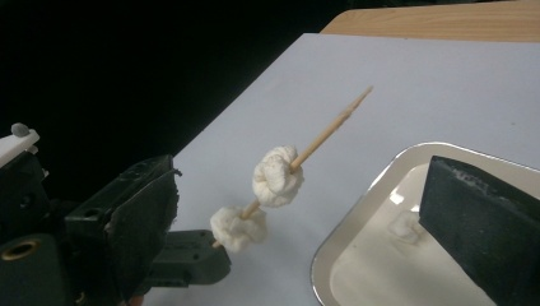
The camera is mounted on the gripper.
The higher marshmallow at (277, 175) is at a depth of 9.8 cm.
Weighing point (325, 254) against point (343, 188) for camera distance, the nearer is point (325, 254).
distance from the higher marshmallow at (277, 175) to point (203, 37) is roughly 85.4 cm
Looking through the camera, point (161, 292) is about 28.2 cm away.
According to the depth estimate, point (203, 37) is 84.5 cm from the camera.
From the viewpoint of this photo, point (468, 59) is 27.4 cm away.
